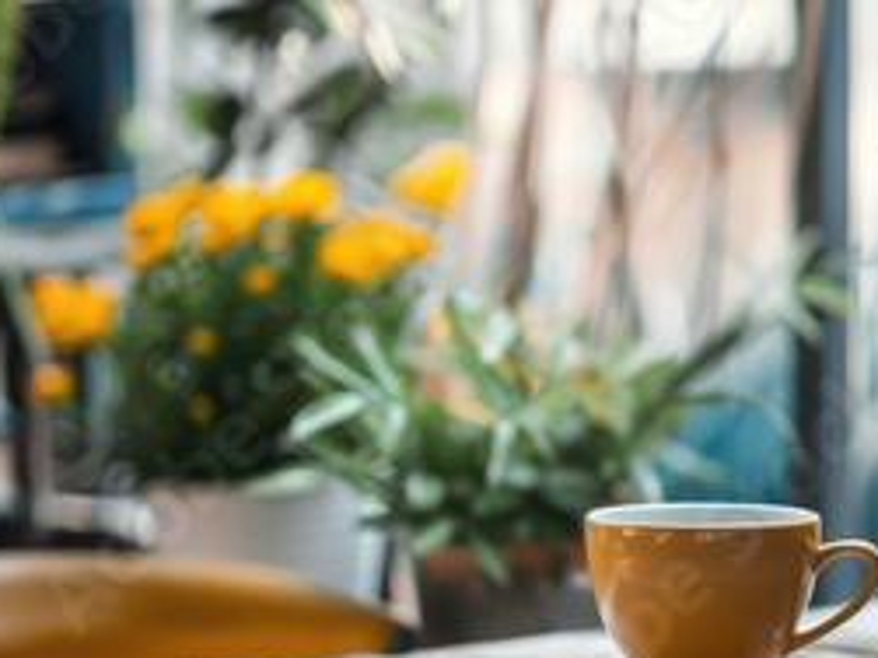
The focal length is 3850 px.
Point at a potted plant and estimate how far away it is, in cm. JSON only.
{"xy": [505, 449], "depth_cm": 216.6}
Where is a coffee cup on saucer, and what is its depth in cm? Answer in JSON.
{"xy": [715, 589], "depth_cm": 144.8}
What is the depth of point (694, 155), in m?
2.623
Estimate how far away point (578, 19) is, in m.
2.685
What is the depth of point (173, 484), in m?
2.428
